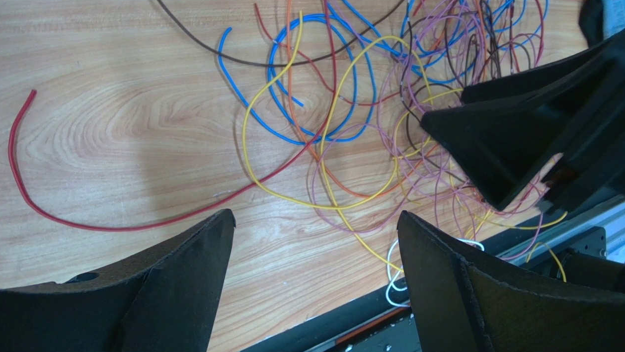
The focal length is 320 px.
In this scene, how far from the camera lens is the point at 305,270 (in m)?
0.255

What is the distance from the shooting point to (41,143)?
18.0 centimetres

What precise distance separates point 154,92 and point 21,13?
2.81 inches

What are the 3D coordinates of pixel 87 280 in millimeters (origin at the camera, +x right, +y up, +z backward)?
(-50, -23, -72)

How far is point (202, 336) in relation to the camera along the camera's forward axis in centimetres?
11.0

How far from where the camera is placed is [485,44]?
31.8cm

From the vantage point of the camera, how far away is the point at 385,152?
279mm

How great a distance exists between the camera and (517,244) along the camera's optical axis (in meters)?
0.370

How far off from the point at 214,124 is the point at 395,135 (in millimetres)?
152

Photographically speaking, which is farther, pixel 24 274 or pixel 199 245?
pixel 24 274

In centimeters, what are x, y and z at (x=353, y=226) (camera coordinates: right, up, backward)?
(3.5, -4.3, -27.1)

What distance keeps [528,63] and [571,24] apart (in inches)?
3.82

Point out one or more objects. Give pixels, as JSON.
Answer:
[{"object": "red wire", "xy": [106, 228]}]

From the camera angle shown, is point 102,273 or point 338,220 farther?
point 338,220

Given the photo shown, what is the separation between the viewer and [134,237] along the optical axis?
0.664 feet

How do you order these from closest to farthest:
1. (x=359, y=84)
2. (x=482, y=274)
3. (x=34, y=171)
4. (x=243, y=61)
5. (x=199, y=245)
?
1. (x=482, y=274)
2. (x=199, y=245)
3. (x=34, y=171)
4. (x=243, y=61)
5. (x=359, y=84)

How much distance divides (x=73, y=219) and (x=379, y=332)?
255mm

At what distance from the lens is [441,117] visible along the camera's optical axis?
20.7 cm
